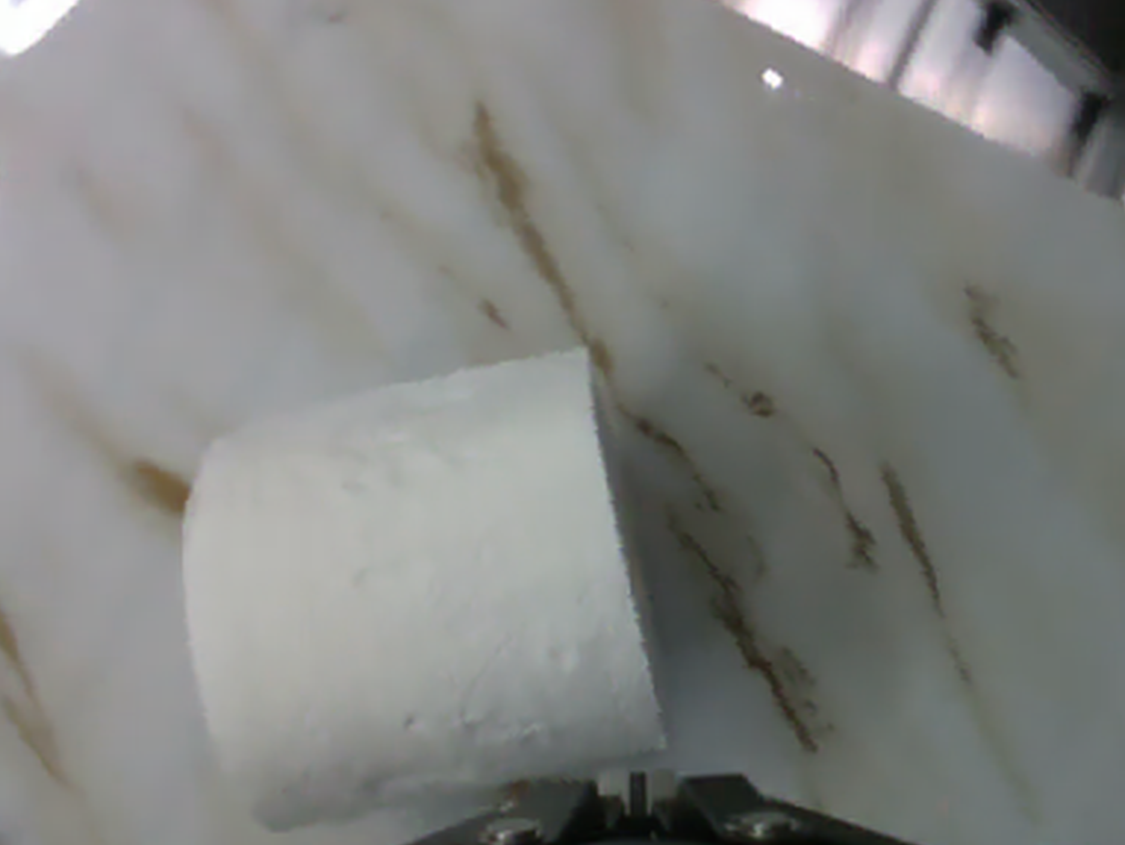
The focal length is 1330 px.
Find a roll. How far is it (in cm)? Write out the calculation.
Position in the image: (422, 652)
Endpoints: (191, 635), (625, 553)
Size in pixels = sqrt((625 - 191)**2 + (635 - 553)**2) = 442 px
Actual size ~ 10.5 cm
Depth = focal length * actual size / size in pixels = 1330 * 10.5 / 442 = 31.6 cm
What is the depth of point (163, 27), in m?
0.420
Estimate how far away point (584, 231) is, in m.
0.420
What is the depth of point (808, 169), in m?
0.421
